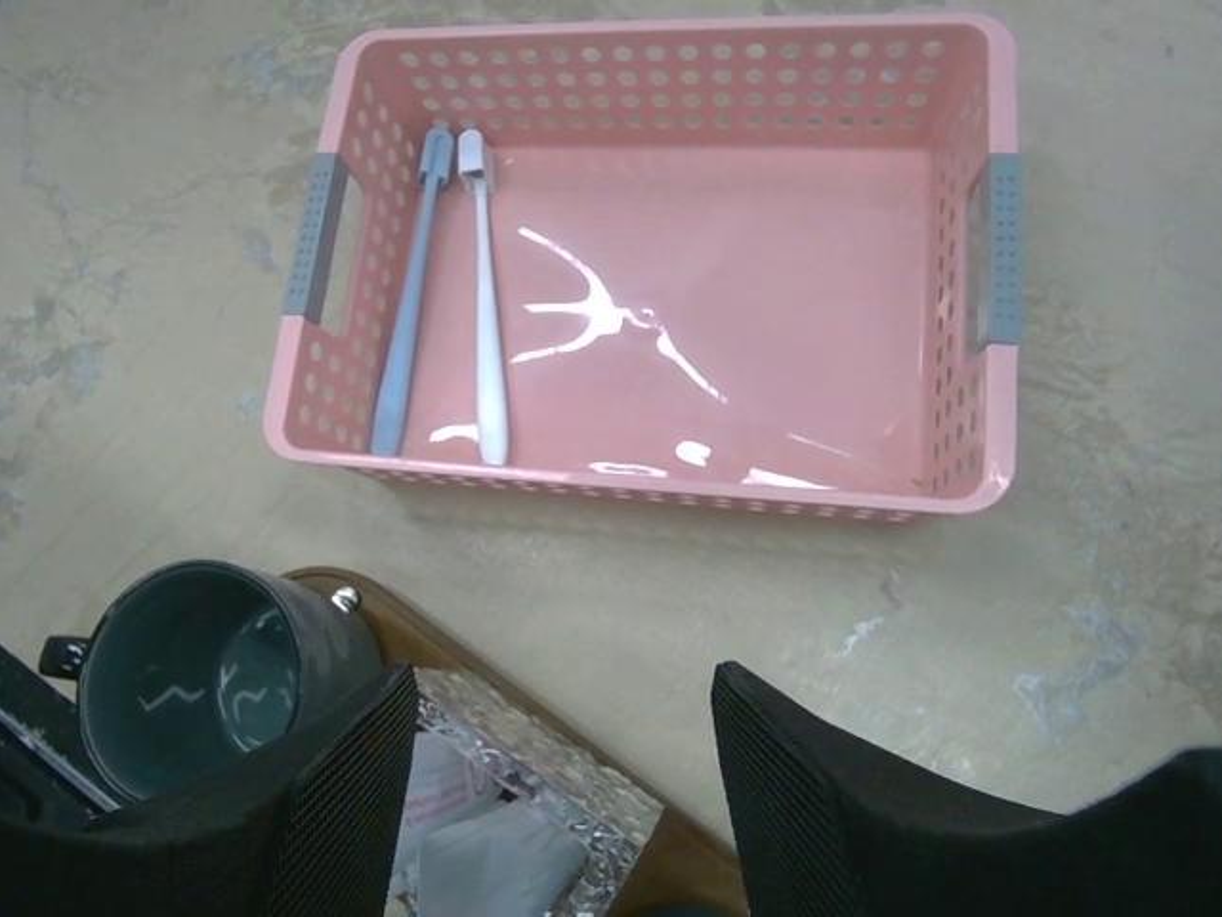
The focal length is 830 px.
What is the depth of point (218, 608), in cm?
35.2
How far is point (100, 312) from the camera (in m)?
0.483
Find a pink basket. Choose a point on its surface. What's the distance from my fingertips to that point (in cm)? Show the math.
Where the fingertips would meet: pixel (564, 673), depth ≈ 14.6 cm
Pink basket: pixel (757, 230), depth ≈ 41.9 cm
Forward = object depth - fingertip depth = 41.9 - 14.6 = 27.3 cm
Right of the fingertips ≈ 9.3 cm
Down from the fingertips ≈ -15.7 cm
Straight-line distance = √(forward² + right² + down²) = √(27.3² + 9.3² + (-15.7)²) = 32.8 cm
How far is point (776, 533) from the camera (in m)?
0.386
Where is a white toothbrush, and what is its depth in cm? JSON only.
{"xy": [476, 167], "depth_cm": 43.0}
